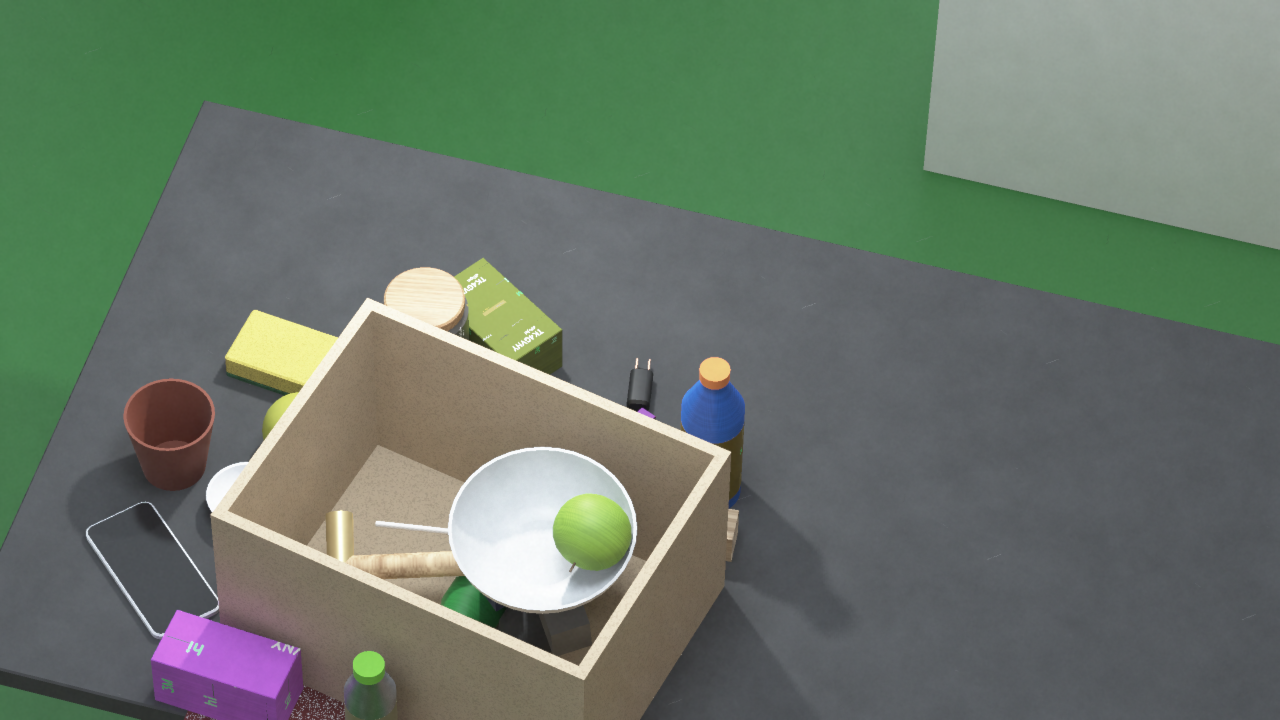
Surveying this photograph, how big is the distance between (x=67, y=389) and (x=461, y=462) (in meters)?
1.21

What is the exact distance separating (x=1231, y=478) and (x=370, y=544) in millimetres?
873

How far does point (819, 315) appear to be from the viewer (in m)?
5.01

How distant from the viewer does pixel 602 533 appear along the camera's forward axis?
4.57 meters

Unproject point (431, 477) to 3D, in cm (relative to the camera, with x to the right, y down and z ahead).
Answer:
(-21.0, 11.8, 486.5)

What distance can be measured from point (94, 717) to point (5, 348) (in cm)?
56.7

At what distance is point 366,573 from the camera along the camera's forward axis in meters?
4.52

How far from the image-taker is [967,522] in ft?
15.90

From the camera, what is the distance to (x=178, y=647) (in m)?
4.65

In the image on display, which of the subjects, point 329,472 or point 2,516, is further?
point 2,516

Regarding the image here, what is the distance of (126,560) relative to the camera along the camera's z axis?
4.79 meters

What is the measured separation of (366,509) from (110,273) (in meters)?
1.29

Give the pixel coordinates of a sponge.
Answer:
(276, 353)

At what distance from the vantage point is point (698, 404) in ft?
15.53

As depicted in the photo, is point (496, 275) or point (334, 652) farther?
point (496, 275)

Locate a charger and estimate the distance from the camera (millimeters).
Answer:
(640, 388), 4921 millimeters

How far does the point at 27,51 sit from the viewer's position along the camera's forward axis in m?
6.28

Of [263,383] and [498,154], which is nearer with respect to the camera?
[263,383]

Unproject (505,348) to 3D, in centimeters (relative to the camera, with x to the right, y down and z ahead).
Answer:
(-13.6, -1.2, 489.5)
